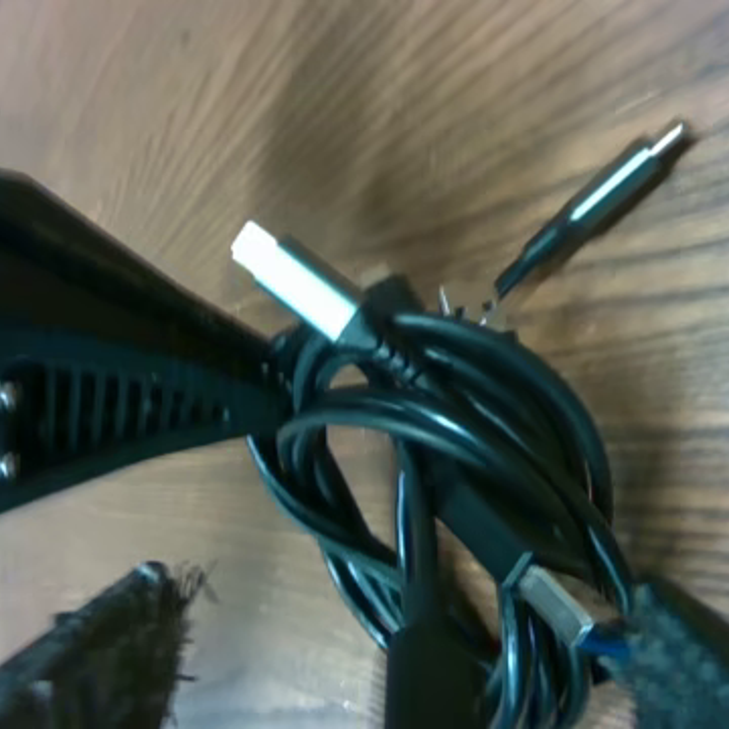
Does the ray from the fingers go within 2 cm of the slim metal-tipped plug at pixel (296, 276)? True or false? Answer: False.
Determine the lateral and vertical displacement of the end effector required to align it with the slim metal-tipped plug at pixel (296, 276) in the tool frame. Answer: Left 2.4 cm, up 3.3 cm.
